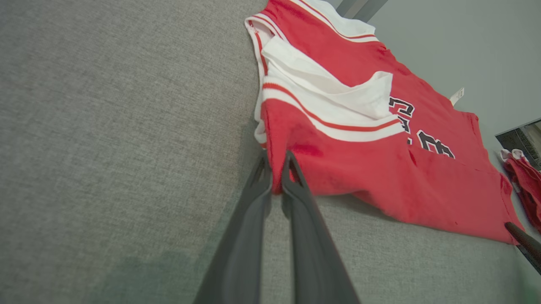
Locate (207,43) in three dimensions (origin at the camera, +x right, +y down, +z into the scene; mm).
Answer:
(-49, -77, 155)

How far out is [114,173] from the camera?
0.099 m

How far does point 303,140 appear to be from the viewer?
0.119m

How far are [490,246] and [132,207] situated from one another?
0.371m

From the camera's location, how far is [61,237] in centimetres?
8.2

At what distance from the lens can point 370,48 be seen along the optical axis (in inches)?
10.53

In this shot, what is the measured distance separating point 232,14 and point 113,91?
0.412ft

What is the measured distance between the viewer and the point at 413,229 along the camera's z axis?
0.577 ft

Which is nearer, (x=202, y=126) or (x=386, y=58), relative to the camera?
(x=202, y=126)

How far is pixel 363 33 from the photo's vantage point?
27.3 cm

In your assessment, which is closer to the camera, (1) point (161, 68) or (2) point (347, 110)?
(1) point (161, 68)

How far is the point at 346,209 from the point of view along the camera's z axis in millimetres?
151

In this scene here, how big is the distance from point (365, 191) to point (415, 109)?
0.184 m

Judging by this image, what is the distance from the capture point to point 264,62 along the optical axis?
0.168m

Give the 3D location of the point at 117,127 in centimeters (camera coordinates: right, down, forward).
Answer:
(-8.1, -0.9, 10.6)

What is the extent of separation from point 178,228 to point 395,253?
0.526 feet

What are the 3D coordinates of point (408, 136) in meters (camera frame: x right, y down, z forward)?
(0.150, -0.008, 0.220)

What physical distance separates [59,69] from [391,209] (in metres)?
0.233

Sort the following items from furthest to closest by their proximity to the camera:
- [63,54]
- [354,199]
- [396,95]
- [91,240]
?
[396,95] > [354,199] > [63,54] > [91,240]

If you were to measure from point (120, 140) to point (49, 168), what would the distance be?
0.031 meters

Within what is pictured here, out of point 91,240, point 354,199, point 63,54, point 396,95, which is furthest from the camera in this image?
point 396,95

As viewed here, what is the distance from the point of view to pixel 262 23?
18.3cm

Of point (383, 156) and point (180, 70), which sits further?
point (383, 156)
